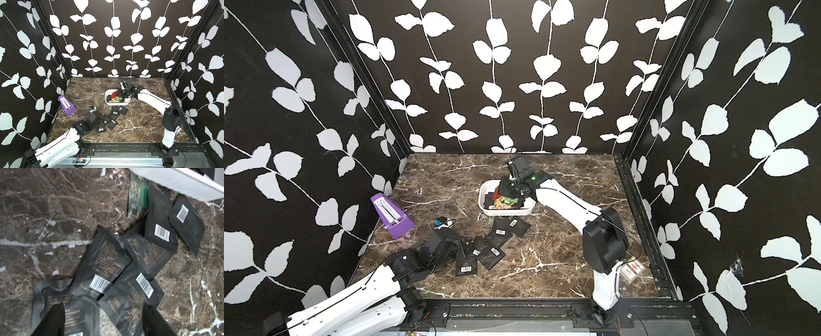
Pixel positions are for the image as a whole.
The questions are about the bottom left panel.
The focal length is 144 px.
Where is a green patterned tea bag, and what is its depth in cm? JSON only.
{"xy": [136, 198], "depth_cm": 22.7}
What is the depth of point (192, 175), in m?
0.195
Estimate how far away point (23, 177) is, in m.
0.171
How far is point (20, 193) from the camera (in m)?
0.167
